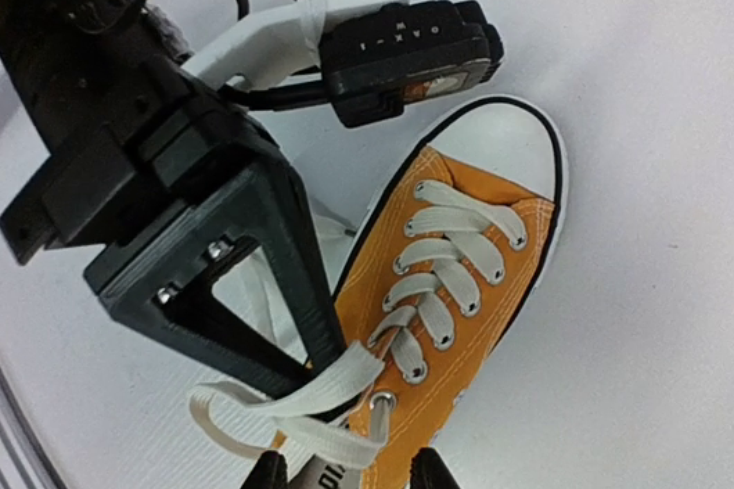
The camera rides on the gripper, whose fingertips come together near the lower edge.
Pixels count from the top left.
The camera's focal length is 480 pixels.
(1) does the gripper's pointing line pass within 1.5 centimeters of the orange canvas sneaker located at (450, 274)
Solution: No
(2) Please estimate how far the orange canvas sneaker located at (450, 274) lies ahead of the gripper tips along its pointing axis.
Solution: 92 millimeters
